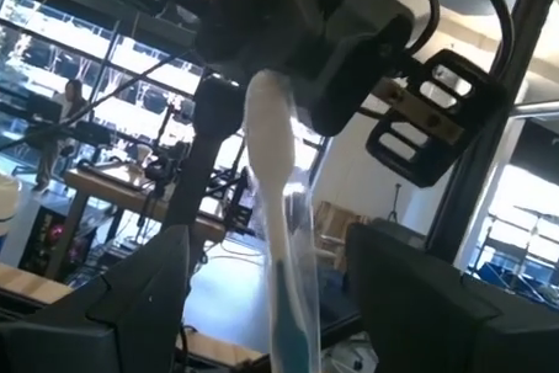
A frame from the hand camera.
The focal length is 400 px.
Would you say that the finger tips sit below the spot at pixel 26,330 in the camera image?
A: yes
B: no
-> B
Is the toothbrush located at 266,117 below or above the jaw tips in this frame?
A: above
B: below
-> A
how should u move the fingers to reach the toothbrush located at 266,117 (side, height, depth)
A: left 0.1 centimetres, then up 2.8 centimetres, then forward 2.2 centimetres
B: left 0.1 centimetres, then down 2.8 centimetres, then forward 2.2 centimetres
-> A
